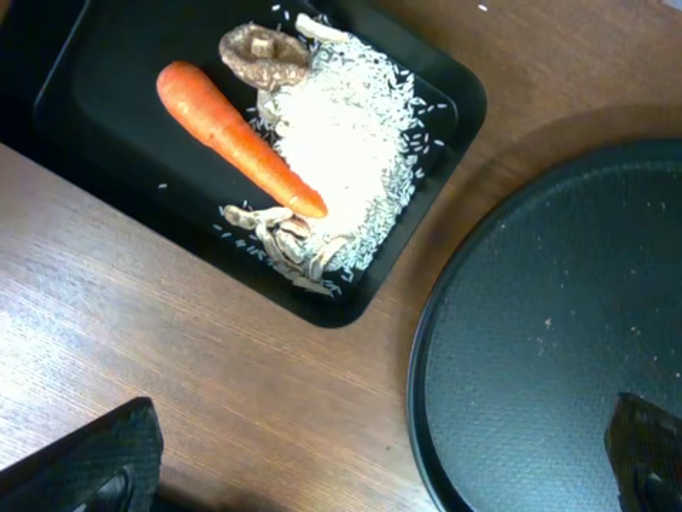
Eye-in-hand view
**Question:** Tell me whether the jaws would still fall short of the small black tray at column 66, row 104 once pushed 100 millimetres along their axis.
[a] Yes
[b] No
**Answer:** a

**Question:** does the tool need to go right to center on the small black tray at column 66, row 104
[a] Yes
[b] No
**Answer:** b

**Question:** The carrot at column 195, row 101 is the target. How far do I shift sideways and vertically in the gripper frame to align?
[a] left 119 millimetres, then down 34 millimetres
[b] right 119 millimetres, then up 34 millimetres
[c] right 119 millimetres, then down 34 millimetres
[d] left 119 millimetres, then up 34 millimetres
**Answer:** d

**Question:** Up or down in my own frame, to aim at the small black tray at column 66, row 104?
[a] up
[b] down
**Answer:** a

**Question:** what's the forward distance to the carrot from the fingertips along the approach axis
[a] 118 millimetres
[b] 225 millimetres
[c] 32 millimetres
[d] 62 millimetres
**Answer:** b

